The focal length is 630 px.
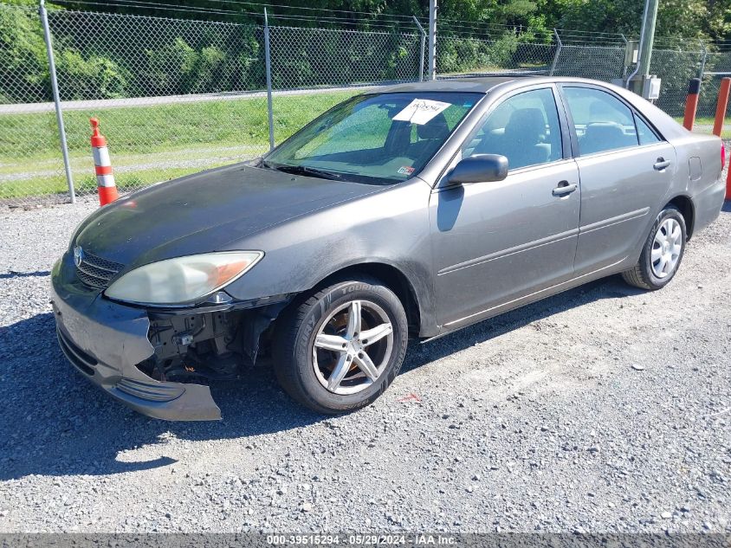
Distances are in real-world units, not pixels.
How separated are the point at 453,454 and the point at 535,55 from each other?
85.7 feet

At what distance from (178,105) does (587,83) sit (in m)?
14.9

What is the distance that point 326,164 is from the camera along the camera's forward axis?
4.03m

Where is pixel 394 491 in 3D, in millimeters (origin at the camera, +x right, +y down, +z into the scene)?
(128, 956, 2793)

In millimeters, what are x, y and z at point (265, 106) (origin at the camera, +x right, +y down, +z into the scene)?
(-2870, -4796, 18221)

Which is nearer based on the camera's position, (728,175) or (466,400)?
(466,400)

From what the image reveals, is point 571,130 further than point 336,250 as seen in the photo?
Yes

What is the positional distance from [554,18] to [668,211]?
3903cm

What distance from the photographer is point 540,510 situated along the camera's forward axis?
2.66m

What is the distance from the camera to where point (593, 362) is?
4.00 m

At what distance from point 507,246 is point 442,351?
2.77ft

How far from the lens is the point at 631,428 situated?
3257 mm

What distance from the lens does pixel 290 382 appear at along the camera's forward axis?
3.15m

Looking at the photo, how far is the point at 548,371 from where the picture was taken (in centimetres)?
388

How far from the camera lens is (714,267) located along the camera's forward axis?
5.83 m

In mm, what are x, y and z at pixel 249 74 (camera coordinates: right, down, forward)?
(-4043, -6965, 22206)

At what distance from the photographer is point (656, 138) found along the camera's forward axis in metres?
4.88

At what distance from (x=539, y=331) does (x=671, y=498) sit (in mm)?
1847

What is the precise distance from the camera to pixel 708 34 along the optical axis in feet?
66.8

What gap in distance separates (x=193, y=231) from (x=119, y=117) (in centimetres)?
1493

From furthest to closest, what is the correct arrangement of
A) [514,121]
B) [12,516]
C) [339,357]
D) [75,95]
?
[75,95], [514,121], [339,357], [12,516]

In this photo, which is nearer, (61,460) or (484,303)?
(61,460)

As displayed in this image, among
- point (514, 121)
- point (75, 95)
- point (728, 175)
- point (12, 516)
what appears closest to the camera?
point (12, 516)
